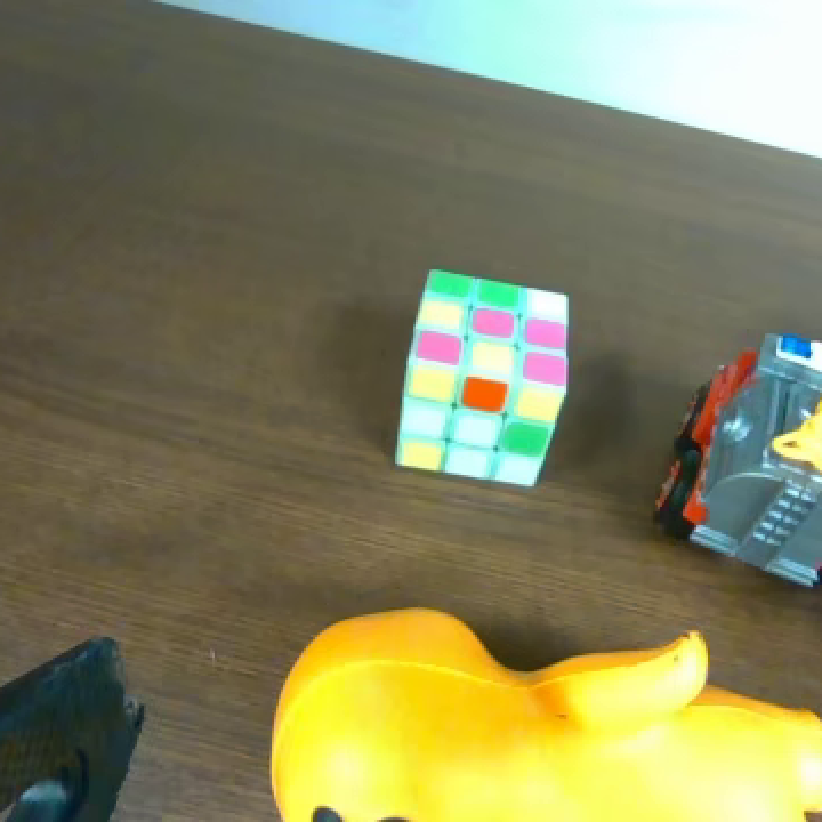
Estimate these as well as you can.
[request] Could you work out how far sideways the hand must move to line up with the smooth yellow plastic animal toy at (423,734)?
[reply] Left: 0.014 meters
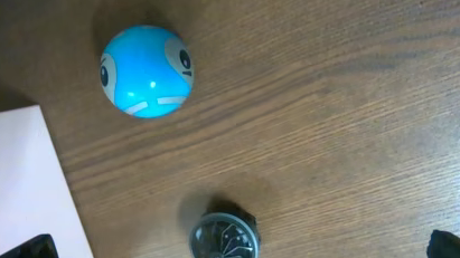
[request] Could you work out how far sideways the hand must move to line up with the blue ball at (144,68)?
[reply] Left: 0.053 meters
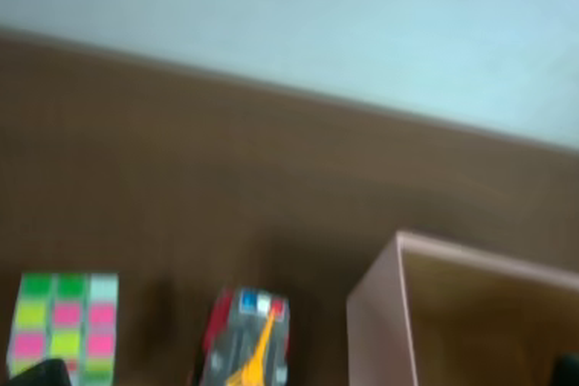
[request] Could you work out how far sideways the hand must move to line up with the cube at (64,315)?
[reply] Left: 0.147 meters
